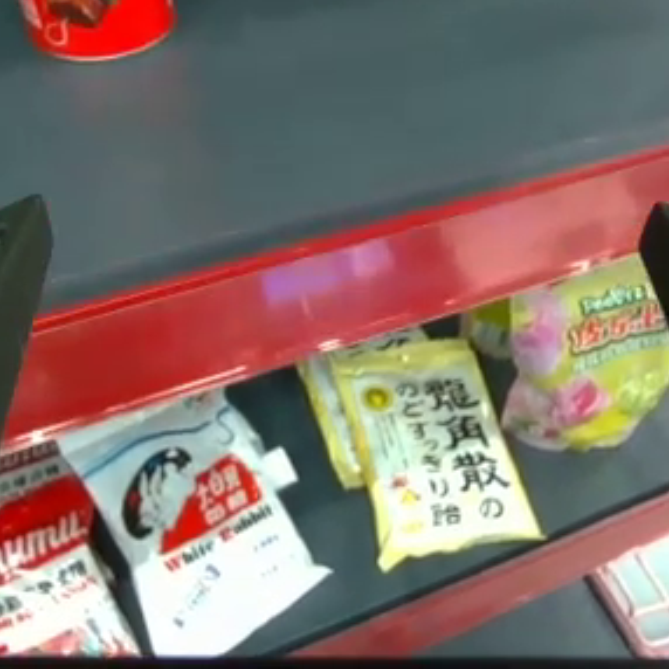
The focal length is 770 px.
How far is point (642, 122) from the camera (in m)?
0.292
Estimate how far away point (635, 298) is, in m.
0.583
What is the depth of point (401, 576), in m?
0.590
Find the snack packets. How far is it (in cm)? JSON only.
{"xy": [433, 447], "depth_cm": 63.7}
